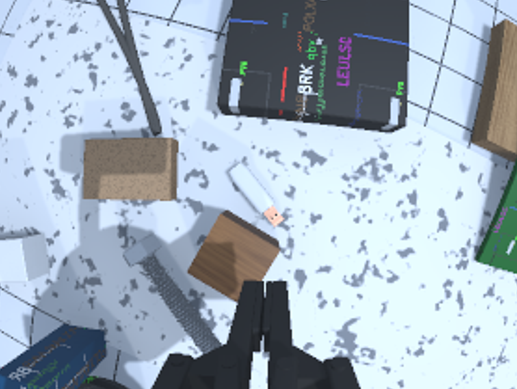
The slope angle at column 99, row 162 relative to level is 0 deg.
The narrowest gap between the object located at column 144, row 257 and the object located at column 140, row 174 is 22 mm.
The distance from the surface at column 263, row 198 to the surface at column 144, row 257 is 87 mm.
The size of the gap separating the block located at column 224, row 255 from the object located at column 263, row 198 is 7 mm.
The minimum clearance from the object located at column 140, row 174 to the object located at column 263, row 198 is 36 mm.
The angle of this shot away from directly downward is 1 deg.
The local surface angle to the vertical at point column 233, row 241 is 90 deg.
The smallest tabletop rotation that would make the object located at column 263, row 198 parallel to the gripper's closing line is 51 deg.
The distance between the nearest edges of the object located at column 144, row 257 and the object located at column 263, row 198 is 63 mm.
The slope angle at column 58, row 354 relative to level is 90 deg.
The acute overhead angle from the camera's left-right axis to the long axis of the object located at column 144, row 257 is 57 deg.
